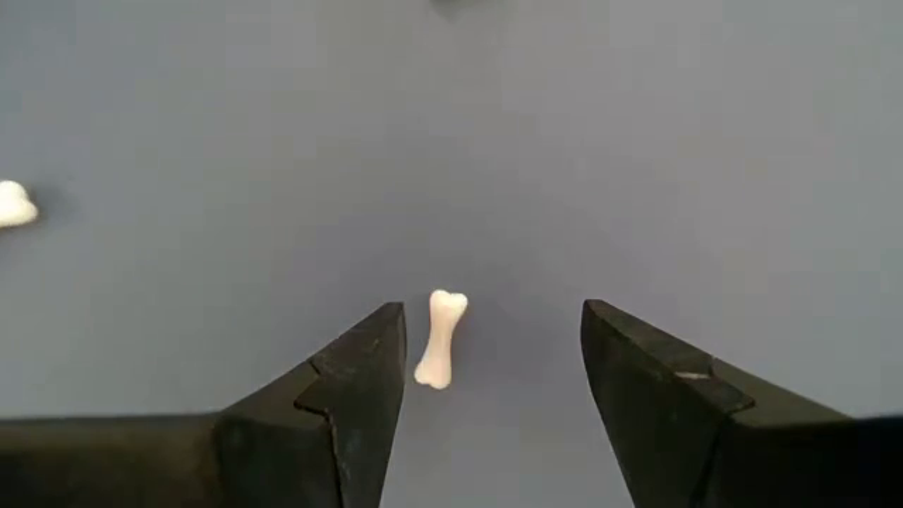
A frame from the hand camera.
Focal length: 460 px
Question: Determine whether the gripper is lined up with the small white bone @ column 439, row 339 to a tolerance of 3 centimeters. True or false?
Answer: True

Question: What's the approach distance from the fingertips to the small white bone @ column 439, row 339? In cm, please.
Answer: 0.8

